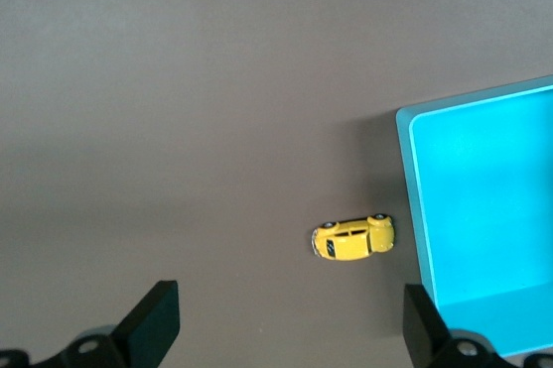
<question>Is the yellow beetle car's width under 5 inches?</question>
<answer>Yes.</answer>
<question>Work out how long the yellow beetle car is. (Unit: inches) No need to be exact. Spell it out.</question>
<answer>Four inches.</answer>
